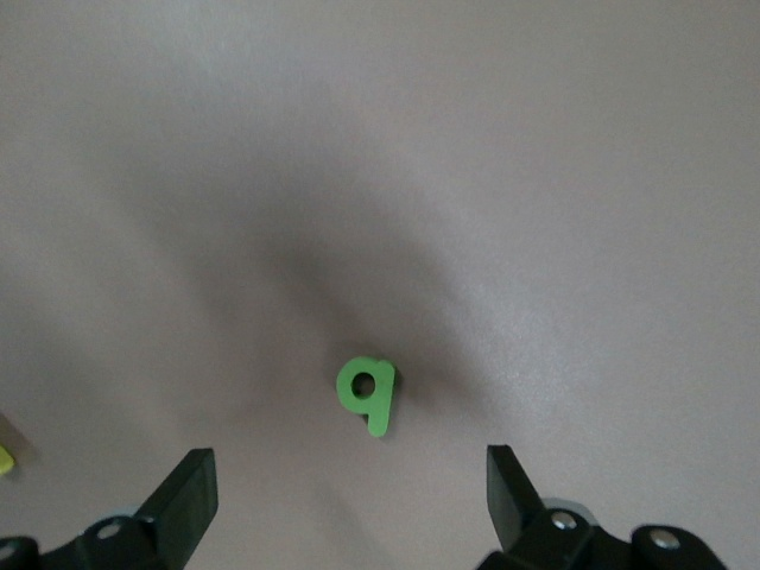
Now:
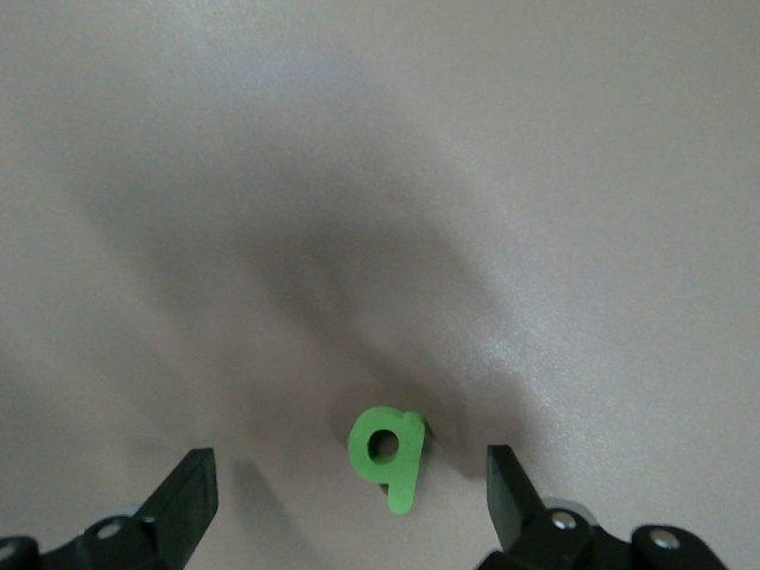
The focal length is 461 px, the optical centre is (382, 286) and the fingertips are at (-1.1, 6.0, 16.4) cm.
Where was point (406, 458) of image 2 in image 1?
[381, 394]
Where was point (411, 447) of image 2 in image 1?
[384, 386]
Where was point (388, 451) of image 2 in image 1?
[367, 389]
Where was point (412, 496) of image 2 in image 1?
[387, 424]
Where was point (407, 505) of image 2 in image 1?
[383, 430]
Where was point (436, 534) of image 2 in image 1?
[407, 454]
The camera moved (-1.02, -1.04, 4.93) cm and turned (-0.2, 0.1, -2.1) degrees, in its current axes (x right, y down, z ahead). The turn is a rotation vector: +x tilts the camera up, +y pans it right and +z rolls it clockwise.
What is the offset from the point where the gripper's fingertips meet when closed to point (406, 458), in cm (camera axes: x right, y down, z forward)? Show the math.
In image 1: (381, 394)
Lens distortion: small
Without the rotation = (381, 394) rotated by (0.2, -0.1, 2.1) degrees = (376, 392)
Shift in y = 392 - 458 = -66 px
Pixels from centre = 392 - 286 = 106 px
Depth = (focal length * move down - pixels from centre * move ahead) / shift = (461 * (-1.04) - 106 * 4.93) / (-66) = (-479.44 - 522.58) / (-66) = -1002.02 / (-66) = 15.2 cm
Right of the camera = (x - centre x) * depth / focal length = (406 - 382) * 15.2 / 461 = 0.8 cm
Down from the camera = (y - centre y) * depth / focal length = (458 - 286) * 15.2 / 461 = 5.7 cm
Offset = (right, down, depth) - fingertips = (0.8, 5.7, 15.2) - (-1.1, 6.0, 16.4) = (1.9, -0.3, -1.2) cm
Would the fingertips close on that exact spot? yes
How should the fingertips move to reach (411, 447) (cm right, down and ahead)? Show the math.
In image 1: (384, 386)
Lens distortion: small
Without the rotation = (384, 386) rotated by (0.2, -0.1, 2.1) degrees = (380, 384)
Shift in y = 384 - 447 = -63 px
Pixels from centre = 384 - 286 = 98 px
Depth = (focal length * move down - pixels from centre * move ahead) / shift = (461 * (-1.04) - 98 * 4.93) / (-63) = (-479.44 - 483.14) / (-63) = -962.58 / (-63) = 15.3 cm
Right of the camera = (x - centre x) * depth / focal length = (411 - 382) * 15.3 / 461 = 1.0 cm
Down from the camera = (y - centre y) * depth / focal length = (447 - 286) * 15.3 / 461 = 5.3 cm
Offset = (right, down, depth) - fingertips = (1.0, 5.3, 15.3) - (-1.1, 6.0, 16.4) = (2.1, -0.7, -1.1) cm
Would the fingertips close on that exact spot? maybe
